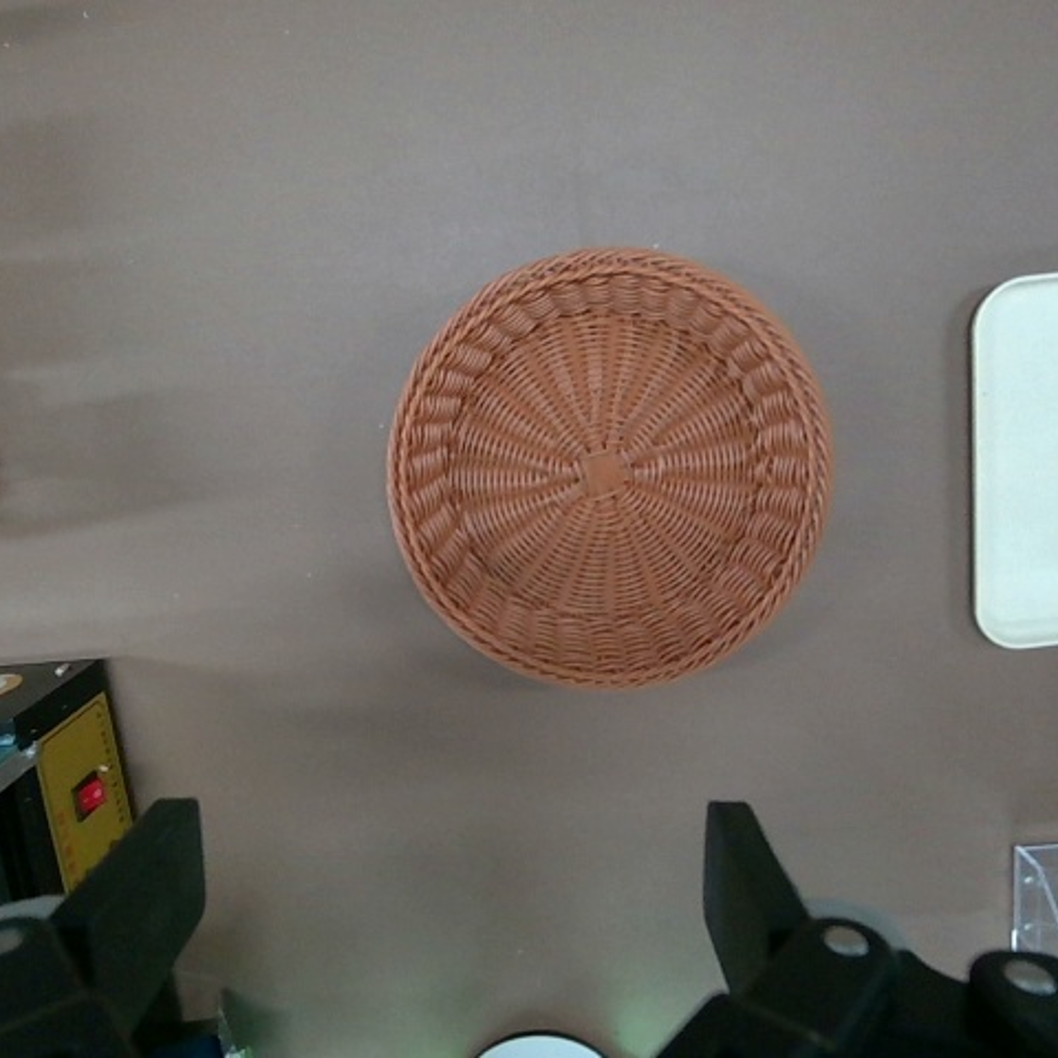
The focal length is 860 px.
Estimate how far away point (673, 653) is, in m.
0.599
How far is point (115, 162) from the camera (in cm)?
58.3
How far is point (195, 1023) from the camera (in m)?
0.718
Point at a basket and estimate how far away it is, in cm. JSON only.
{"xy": [613, 439], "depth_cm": 59.8}
